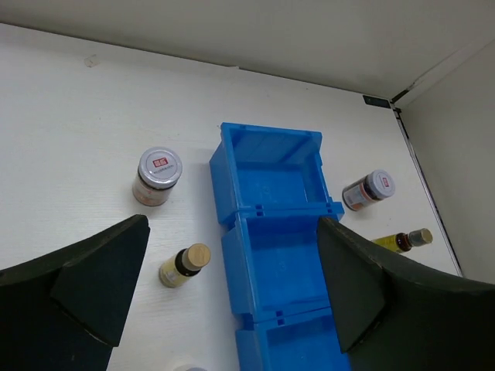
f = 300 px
Query: In this image, is the white-lidded jar at (x=160, y=165) narrower than 3 centimeters?
Result: No
Query: For my depth test, please say which of the slim brown bottle at (x=401, y=243) and the white-lidded jar at (x=160, y=165) is the farther object.
Result: The slim brown bottle
Query: Depth estimate for the blue bin at (x=265, y=168), please.
Result: About 63.4 centimeters
